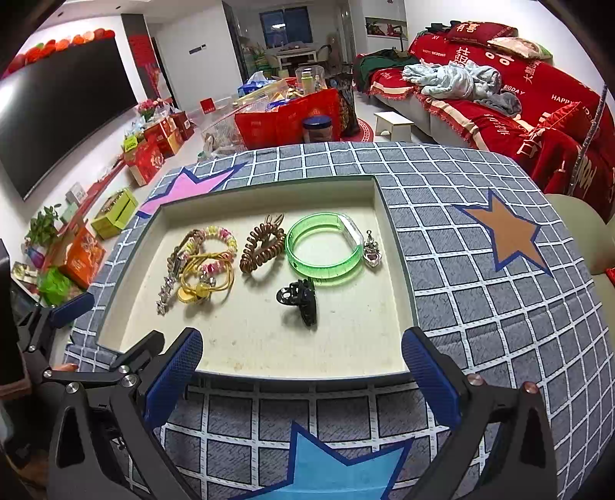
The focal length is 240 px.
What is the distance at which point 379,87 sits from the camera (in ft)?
5.385

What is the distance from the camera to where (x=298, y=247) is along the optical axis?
0.237 metres

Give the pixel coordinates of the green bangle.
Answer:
(325,250)

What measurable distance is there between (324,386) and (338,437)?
0.041 meters

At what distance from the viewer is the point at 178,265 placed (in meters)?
0.222

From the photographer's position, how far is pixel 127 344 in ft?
0.638

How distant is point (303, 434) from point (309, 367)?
5.3 centimetres

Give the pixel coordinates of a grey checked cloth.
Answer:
(480,307)

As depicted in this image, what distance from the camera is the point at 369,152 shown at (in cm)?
35.1

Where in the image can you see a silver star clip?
(165, 294)

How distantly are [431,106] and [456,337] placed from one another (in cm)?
146.0

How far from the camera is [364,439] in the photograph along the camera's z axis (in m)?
0.127

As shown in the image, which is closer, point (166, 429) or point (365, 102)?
point (166, 429)

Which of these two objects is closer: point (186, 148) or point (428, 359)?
point (428, 359)

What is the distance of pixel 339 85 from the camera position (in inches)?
26.75

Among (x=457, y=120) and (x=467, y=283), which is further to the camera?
(x=457, y=120)

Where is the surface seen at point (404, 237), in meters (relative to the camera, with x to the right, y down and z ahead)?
(0.109, -0.027, 0.231)

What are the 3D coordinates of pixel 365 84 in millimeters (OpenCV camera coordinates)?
(678, -1876, 1905)

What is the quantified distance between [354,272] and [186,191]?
325mm

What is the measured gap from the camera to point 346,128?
792 mm
